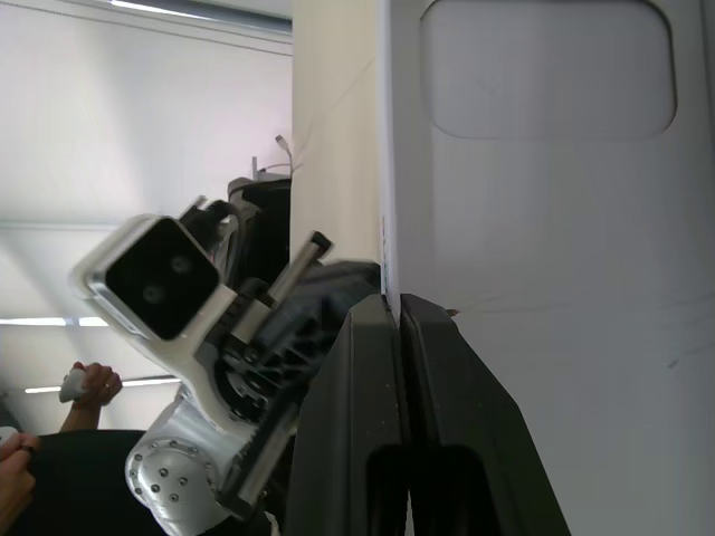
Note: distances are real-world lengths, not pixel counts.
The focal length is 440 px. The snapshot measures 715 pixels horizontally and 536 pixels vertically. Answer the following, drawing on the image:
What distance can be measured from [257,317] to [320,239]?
0.05m

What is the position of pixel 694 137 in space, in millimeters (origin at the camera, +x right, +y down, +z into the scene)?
(97, -37, 123)

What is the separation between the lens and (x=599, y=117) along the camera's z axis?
120 millimetres

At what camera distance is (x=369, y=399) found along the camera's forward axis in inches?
2.47

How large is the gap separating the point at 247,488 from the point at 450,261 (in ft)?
0.38

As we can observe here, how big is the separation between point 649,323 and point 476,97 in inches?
3.00

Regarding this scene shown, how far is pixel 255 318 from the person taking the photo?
0.18 metres

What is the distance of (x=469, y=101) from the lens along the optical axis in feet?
0.38

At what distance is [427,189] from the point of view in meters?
0.11

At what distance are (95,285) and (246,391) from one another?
0.07 metres

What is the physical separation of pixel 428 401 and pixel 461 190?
66mm

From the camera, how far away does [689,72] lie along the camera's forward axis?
0.409 feet

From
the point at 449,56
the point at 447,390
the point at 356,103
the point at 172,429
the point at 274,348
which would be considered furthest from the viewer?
the point at 356,103

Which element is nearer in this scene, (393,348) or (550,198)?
(393,348)

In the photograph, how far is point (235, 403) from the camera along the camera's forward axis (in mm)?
191

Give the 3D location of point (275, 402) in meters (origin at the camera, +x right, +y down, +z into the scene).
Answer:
(-0.030, 0.053, 0.172)

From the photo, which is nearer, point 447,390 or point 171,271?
point 447,390

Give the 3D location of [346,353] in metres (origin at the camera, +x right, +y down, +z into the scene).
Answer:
(-0.001, 0.014, 0.072)

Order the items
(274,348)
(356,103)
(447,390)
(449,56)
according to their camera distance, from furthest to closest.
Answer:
(356,103), (274,348), (449,56), (447,390)

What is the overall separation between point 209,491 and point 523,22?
26.6 centimetres

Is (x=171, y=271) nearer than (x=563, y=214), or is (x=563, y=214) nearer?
(x=563, y=214)

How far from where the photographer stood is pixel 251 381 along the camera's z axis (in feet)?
0.58

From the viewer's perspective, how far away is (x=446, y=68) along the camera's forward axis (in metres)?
0.11
